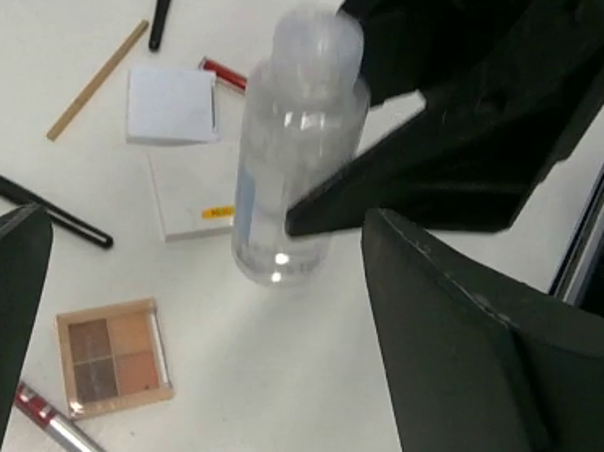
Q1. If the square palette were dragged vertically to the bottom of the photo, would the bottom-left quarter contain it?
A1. yes

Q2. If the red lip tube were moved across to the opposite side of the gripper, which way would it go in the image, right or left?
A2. right

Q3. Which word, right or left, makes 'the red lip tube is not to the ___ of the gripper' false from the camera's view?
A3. left

